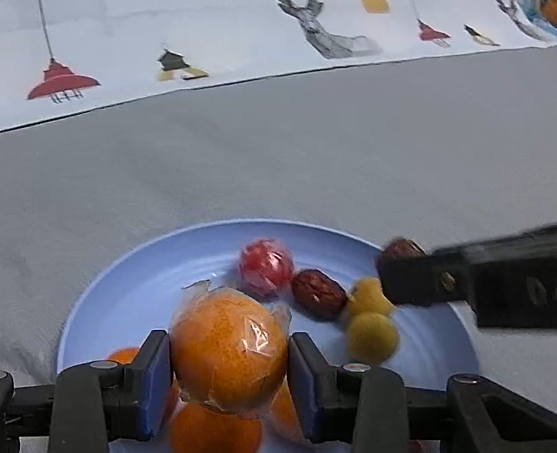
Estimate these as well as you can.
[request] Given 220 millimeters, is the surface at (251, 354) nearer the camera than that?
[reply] yes
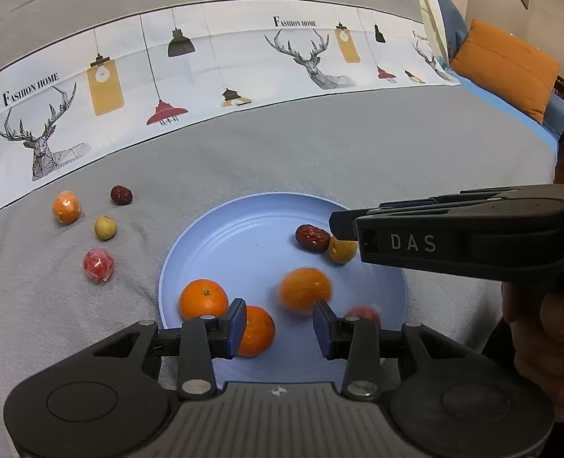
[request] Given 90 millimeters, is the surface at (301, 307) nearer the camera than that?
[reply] no
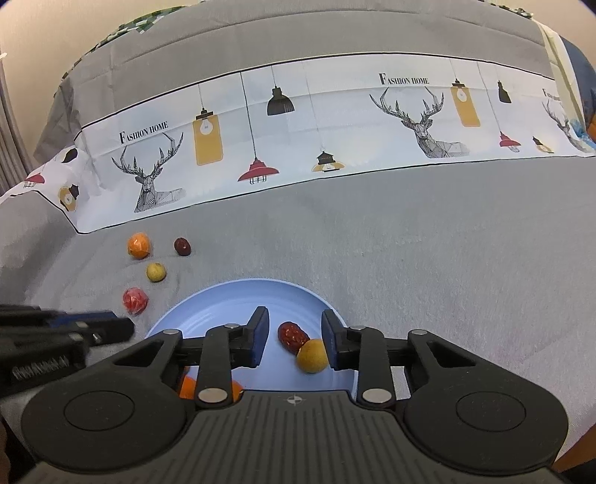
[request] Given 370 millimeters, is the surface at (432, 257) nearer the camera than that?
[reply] yes
